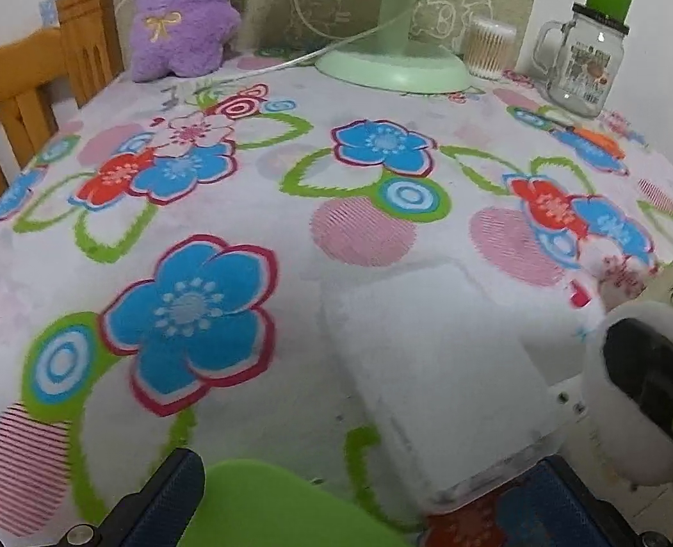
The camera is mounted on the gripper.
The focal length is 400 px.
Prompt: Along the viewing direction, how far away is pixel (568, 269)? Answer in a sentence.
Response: Pixel (568, 269) sits 19.6cm from the camera.

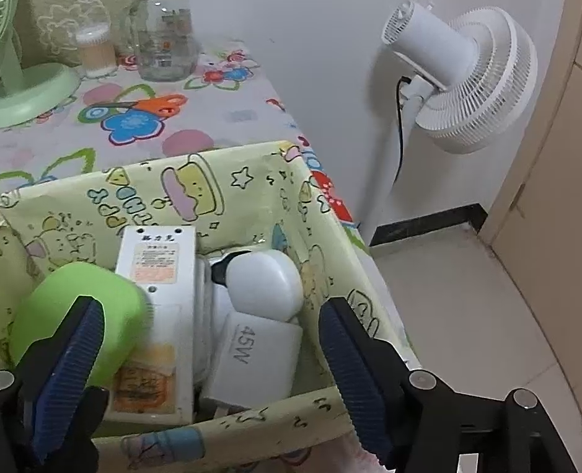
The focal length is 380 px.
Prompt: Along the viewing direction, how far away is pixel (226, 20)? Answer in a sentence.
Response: Pixel (226, 20) sits 57.0cm from the camera.

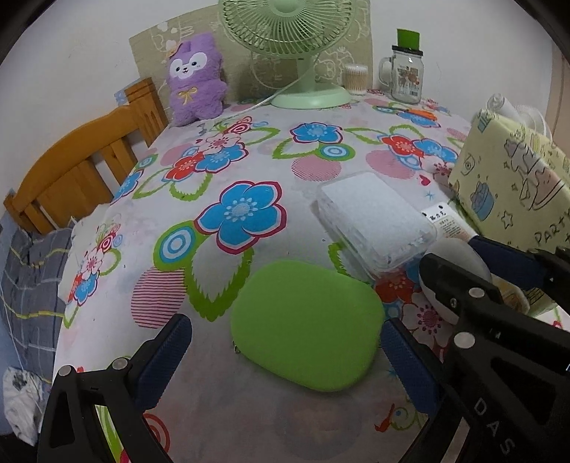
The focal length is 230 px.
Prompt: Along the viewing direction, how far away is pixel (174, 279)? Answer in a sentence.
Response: Pixel (174, 279) sits 16.5cm from the camera.

